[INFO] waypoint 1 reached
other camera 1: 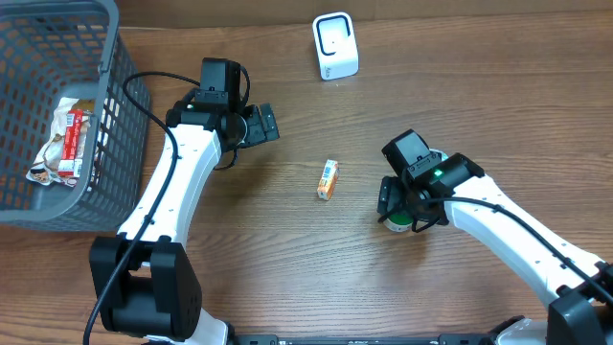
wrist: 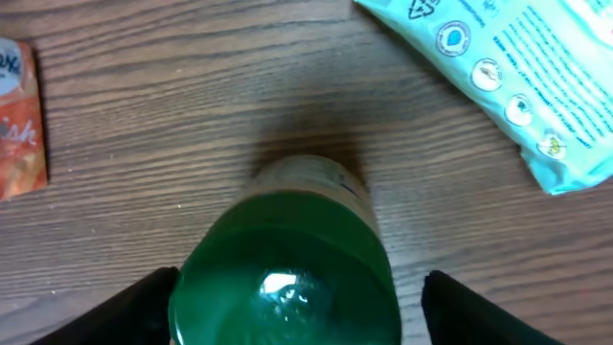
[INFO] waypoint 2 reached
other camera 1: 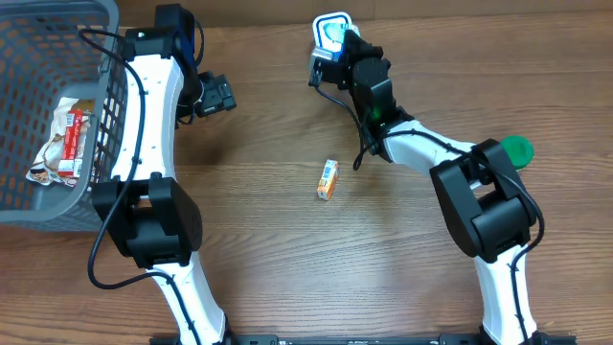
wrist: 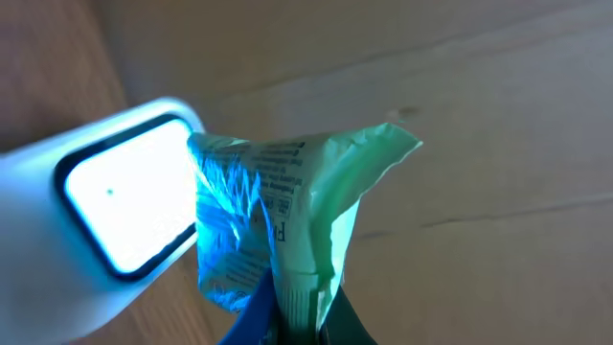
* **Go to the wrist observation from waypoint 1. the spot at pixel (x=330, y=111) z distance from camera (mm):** 151
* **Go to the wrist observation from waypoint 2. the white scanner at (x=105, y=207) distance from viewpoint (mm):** 145
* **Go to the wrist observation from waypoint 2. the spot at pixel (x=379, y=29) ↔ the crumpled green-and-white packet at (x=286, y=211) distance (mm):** 203
